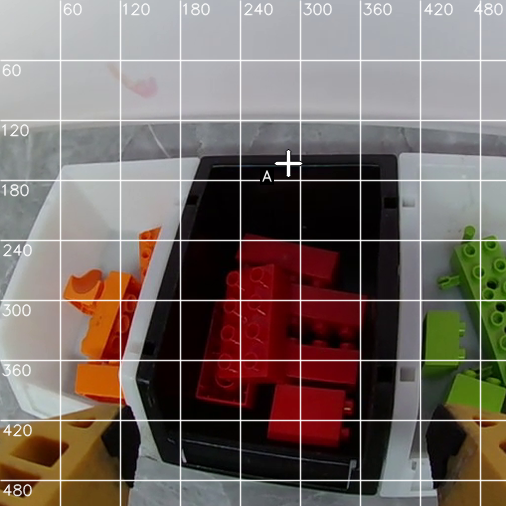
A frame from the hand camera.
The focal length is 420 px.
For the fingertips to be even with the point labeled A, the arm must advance 17.2 cm.
